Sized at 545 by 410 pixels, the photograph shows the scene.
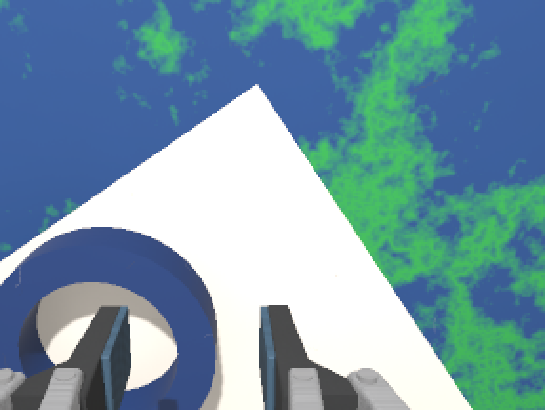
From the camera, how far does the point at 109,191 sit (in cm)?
23.8

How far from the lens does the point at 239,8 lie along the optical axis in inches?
8.59

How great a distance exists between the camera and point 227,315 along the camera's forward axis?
0.26 metres

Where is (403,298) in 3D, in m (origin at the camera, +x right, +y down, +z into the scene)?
(0.064, 0.046, 0.266)

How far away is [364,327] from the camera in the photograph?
0.27m

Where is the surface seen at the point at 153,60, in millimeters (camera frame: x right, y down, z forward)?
(-53, -65, 222)

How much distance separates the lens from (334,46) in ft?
0.74

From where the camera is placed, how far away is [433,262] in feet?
0.86

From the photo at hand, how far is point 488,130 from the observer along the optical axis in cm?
24.3

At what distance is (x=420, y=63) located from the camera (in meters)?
0.23

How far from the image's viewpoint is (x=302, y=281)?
259 millimetres
